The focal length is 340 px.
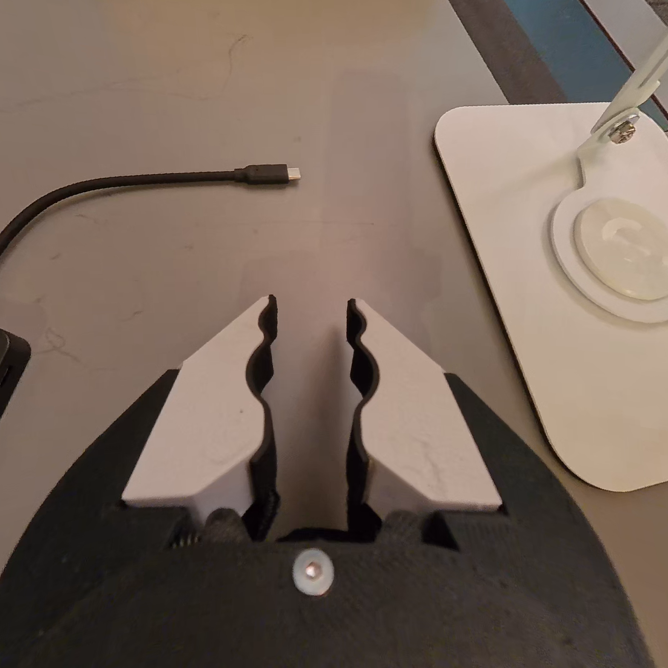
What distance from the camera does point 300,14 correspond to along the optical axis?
23.5cm

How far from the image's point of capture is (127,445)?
0.069 m

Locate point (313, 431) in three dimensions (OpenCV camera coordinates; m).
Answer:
(-0.010, 0.043, 0.148)

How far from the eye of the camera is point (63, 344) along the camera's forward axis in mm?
140

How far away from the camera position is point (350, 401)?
15.5cm

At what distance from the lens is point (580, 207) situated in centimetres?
20.8

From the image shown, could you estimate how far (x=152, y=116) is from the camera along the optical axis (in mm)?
187

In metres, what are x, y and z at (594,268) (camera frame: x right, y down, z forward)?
(0.135, -0.034, 0.191)

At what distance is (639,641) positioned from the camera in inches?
1.94

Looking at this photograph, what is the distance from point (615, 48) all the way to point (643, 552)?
348 mm

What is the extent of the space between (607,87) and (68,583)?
0.384 meters

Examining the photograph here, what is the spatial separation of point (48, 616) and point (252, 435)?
4.0cm

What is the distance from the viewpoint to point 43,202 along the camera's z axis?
0.498ft

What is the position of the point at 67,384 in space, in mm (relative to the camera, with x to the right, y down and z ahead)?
(-112, 22, 135)

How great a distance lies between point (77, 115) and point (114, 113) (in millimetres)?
19

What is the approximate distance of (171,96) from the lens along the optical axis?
0.193 m

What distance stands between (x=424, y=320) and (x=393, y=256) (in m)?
0.038

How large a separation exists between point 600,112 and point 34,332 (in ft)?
1.174
